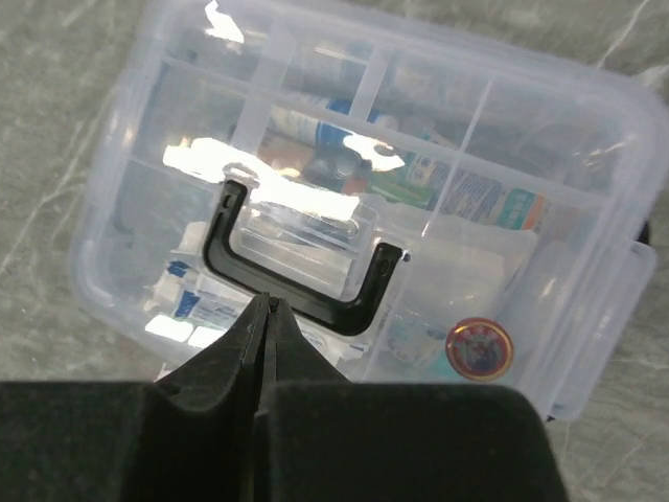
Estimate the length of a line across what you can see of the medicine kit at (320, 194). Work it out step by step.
True size: about 23.3 cm
Opposite edges: (96, 155), (653, 254)
Size in the image = sqrt((653 - 96)^2 + (254 - 155)^2) = 566 px
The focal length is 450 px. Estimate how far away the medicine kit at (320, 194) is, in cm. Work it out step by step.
Depth = focal length * true size / size in the image = 450 * 23.3 / 566 = 18.5 cm
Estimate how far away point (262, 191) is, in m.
0.191
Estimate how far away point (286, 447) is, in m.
0.030
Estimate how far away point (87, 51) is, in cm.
37.7
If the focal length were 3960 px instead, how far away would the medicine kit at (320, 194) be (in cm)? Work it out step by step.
Depth = focal length * true size / size in the image = 3960 * 23.3 / 566 = 163.0 cm
